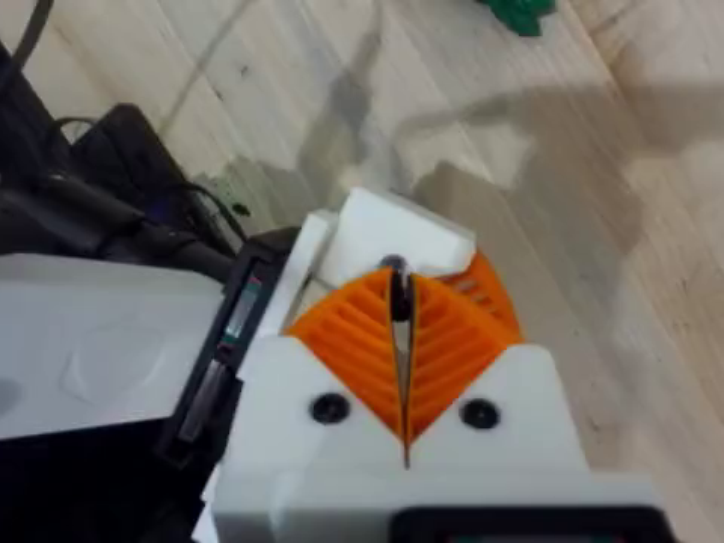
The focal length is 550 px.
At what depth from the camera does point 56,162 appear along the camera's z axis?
44.5 centimetres

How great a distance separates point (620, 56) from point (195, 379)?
29.5cm

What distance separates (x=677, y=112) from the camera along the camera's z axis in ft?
1.039

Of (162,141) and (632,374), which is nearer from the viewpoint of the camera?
(632,374)

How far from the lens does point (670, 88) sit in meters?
0.315

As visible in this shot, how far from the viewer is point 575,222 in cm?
34.9

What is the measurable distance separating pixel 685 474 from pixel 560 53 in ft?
0.965

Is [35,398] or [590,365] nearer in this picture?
[35,398]

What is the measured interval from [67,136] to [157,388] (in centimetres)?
31.6

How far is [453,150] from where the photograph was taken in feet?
1.182

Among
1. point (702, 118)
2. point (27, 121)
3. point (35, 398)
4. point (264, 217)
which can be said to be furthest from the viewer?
point (27, 121)

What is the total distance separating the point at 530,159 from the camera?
0.347 m

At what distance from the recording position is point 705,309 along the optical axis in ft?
1.112

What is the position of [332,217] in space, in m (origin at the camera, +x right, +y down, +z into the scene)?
(-0.011, -0.020, 0.204)

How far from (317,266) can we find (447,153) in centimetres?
19.0

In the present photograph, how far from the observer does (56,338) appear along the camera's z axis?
183 millimetres

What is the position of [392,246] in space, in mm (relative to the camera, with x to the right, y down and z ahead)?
(11, -9, 200)

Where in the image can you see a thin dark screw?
(397, 291)
